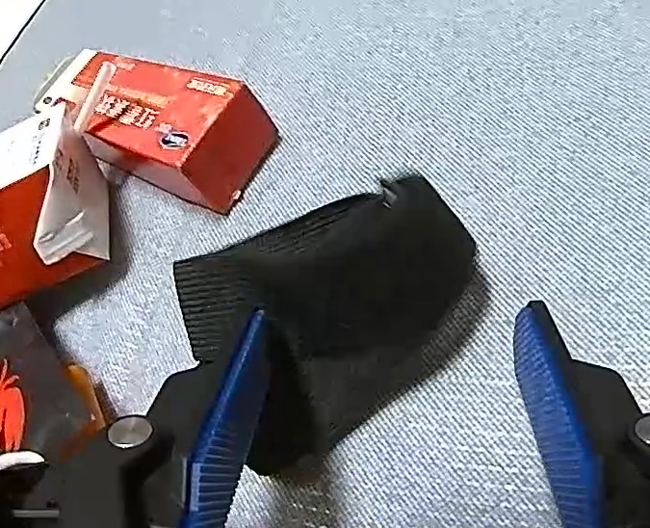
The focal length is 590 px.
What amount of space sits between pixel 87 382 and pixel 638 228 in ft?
0.505

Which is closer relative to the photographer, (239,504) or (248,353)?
(248,353)

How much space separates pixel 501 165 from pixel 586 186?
2.5 cm

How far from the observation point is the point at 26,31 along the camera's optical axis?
31.6 centimetres

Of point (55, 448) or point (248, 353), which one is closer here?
point (248, 353)

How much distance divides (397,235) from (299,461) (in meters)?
0.059

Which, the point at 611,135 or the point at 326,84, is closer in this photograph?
the point at 611,135

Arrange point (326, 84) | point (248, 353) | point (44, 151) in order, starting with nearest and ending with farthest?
1. point (248, 353)
2. point (44, 151)
3. point (326, 84)

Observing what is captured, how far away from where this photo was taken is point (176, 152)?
0.537 ft

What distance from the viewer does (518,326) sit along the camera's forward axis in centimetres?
11.7

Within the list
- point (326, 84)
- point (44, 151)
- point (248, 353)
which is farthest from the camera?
point (326, 84)

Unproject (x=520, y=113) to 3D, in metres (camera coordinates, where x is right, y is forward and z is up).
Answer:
(0.056, 0.159, 0.043)

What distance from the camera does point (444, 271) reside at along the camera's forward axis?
0.437 feet

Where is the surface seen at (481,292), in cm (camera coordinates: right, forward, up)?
(3.8, 14.1, -0.7)

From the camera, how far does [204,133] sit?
0.536 feet

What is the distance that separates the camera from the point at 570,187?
0.143 meters

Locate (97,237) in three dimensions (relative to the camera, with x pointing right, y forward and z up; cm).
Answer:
(-7.0, 17.4, 0.6)

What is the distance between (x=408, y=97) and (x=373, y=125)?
0.047ft

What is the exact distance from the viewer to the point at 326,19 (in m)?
0.210

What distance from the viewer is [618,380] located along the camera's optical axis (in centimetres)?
9.0

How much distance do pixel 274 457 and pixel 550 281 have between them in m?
0.078

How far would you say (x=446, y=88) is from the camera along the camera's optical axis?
0.569ft

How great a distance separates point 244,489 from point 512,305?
80 mm
